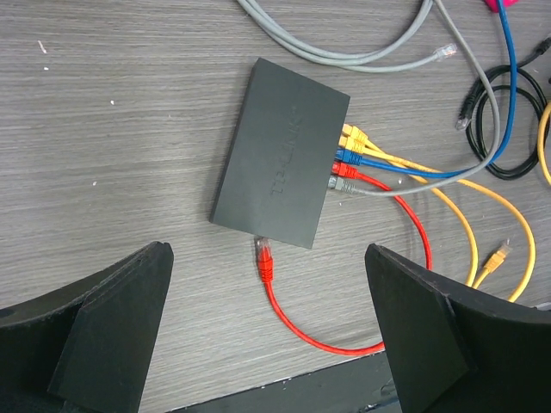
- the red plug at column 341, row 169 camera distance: 0.34 metres.
